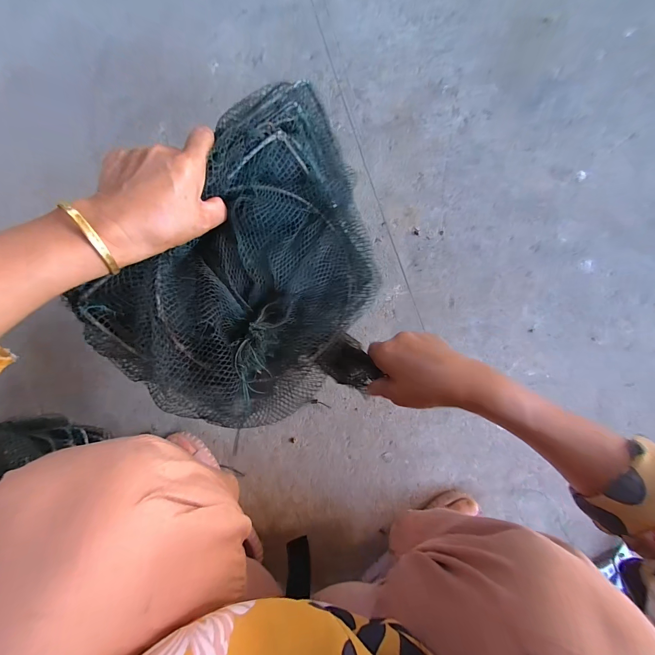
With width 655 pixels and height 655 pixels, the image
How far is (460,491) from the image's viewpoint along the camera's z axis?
1.739 feet

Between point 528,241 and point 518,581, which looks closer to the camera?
point 518,581

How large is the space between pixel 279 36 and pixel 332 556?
925 millimetres

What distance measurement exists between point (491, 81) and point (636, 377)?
599mm

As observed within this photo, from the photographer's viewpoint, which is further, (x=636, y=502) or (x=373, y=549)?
(x=373, y=549)

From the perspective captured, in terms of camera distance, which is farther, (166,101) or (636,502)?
(166,101)

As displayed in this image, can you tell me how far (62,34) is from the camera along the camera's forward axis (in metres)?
0.574

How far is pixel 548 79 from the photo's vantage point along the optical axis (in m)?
0.543

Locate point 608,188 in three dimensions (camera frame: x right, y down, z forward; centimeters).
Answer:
(48.7, -24.2, 53.2)

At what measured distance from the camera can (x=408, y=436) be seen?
0.527 m

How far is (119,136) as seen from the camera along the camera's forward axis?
1.769ft

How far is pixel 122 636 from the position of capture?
0.471 ft

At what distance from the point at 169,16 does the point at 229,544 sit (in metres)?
0.830

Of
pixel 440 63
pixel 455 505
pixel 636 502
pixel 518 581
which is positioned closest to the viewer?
pixel 518 581

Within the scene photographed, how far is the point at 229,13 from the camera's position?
0.558 m

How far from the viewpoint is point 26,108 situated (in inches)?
22.39

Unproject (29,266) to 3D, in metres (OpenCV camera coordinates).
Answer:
(-0.192, -0.039, 0.198)

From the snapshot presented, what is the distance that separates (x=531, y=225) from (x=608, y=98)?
0.846 ft

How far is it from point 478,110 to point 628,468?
58.9 centimetres

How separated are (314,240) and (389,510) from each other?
457 millimetres

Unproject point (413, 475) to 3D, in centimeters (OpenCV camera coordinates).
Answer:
(14.7, 25.3, 52.4)

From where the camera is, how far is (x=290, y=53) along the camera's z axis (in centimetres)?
55.0

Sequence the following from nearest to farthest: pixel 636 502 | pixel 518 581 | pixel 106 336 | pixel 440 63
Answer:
1. pixel 518 581
2. pixel 636 502
3. pixel 106 336
4. pixel 440 63
